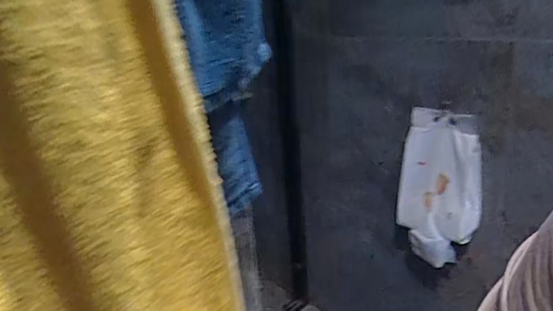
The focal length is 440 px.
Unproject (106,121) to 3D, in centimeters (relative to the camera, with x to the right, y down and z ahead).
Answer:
(-5.9, -1.2, 15.3)

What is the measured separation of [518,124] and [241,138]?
3.369ft

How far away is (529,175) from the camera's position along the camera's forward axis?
46.32 inches

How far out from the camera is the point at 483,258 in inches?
50.21

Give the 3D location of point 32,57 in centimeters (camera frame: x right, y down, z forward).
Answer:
(-7.6, -3.0, 13.6)

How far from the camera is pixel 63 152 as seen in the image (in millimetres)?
147

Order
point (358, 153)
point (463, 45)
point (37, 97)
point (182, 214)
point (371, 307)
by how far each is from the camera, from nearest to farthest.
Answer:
point (37, 97)
point (182, 214)
point (463, 45)
point (358, 153)
point (371, 307)

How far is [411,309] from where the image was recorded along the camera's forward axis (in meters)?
1.52

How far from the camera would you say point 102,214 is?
157mm

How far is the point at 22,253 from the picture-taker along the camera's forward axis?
181 mm

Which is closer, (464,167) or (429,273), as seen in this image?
(464,167)

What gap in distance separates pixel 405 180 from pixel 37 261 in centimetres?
122.7

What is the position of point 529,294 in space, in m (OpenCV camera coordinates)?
(0.146, 0.080, 0.253)

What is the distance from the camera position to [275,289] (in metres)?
1.87

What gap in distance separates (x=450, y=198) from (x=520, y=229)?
0.660 ft

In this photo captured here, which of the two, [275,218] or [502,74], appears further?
[275,218]

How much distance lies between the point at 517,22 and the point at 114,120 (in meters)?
1.15

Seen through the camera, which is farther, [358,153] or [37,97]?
[358,153]

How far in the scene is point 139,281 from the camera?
0.571ft

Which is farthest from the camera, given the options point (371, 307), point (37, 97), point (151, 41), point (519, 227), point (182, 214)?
point (371, 307)

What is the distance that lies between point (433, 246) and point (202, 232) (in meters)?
1.22

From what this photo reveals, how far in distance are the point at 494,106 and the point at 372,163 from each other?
1.681ft

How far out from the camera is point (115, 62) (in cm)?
15.7
